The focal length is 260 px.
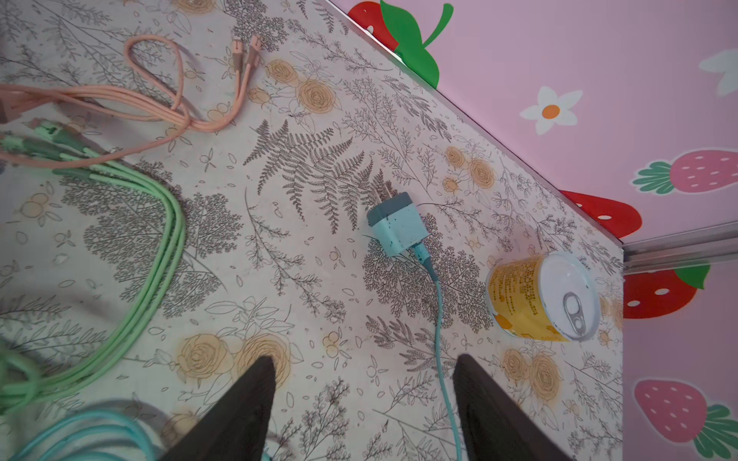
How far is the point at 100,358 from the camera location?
156mm

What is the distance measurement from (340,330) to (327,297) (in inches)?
1.08

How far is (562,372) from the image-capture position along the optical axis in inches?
11.09

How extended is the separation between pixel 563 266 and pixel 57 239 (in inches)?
15.46

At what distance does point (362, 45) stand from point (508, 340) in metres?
0.358

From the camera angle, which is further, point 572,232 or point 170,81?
point 572,232

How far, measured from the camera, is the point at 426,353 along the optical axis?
234mm

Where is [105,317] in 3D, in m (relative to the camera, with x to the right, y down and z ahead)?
(-0.167, 0.056, 0.167)

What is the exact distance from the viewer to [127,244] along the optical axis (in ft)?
0.596

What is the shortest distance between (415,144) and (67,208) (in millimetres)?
302

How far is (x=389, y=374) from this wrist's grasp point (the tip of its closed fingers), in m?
0.143

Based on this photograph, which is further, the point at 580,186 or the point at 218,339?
the point at 580,186

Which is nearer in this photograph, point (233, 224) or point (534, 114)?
point (233, 224)

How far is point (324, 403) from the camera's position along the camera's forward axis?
19.5 centimetres

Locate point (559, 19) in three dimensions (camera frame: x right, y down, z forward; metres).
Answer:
(0.198, -0.196, 0.263)

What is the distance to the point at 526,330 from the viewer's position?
0.805 feet

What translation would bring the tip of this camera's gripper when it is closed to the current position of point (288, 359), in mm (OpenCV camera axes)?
(-56, 45, 101)

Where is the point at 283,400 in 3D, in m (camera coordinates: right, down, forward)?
(-0.059, 0.119, 0.187)

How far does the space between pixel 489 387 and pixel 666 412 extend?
44.1 cm

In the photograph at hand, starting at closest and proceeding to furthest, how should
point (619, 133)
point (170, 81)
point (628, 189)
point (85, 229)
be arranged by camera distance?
point (85, 229) → point (170, 81) → point (619, 133) → point (628, 189)

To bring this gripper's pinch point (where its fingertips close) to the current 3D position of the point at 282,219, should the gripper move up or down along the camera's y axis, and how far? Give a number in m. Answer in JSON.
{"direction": "up", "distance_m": 0.054}

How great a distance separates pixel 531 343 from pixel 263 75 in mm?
383

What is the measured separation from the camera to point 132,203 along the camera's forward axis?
0.190m

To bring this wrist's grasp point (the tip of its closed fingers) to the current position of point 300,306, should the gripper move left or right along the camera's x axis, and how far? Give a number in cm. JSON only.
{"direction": "left", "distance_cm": 5.1}

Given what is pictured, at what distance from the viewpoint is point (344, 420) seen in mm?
197

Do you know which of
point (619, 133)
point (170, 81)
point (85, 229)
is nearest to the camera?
point (85, 229)

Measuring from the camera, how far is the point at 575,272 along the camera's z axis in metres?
0.242
